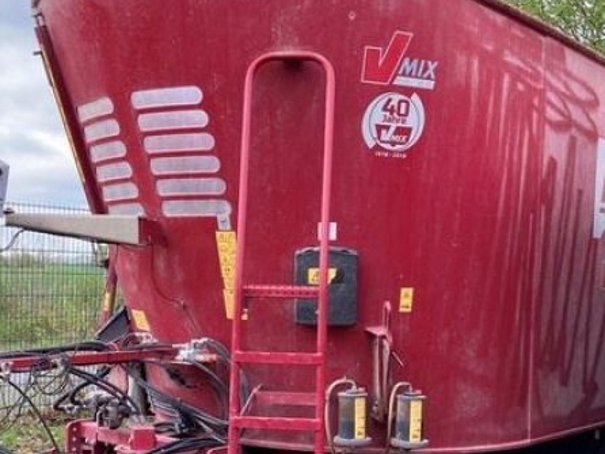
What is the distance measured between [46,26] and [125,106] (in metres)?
0.65

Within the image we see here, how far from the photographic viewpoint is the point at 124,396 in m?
3.88

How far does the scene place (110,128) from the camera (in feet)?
12.5

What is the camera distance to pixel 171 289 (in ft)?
12.6

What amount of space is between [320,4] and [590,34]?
5.62 m

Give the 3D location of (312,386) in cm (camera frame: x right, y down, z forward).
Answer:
(4, 69, 357)

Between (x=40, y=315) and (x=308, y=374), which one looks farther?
(x=40, y=315)

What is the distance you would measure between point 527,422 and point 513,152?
1.30 meters

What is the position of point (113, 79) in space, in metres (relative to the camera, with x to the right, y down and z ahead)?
(-0.82, -0.64, 3.68)

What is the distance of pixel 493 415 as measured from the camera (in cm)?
386

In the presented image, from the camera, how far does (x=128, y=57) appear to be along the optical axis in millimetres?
3609

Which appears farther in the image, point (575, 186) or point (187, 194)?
point (575, 186)

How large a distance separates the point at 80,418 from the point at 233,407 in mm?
1450

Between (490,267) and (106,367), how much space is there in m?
1.94

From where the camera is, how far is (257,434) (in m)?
3.64

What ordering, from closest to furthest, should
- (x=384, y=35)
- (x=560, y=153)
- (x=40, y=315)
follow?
(x=384, y=35)
(x=560, y=153)
(x=40, y=315)

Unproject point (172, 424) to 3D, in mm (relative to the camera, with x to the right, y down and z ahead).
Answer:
(-604, 922, 3854)

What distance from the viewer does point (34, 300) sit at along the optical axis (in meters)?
8.35

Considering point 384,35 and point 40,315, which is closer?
point 384,35

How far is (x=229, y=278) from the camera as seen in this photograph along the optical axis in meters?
3.66

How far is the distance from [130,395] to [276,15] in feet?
6.47

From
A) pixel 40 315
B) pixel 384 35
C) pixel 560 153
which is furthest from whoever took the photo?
pixel 40 315

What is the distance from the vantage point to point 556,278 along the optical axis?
4.30 meters
